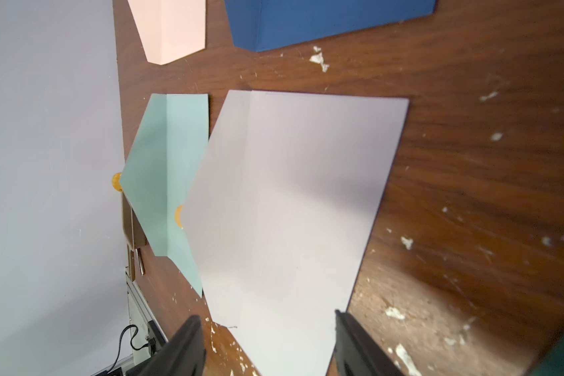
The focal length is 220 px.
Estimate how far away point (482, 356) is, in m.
0.09
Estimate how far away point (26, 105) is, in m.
0.43
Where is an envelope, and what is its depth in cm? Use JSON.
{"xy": [285, 195], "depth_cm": 16.9}
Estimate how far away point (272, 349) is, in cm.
19.0
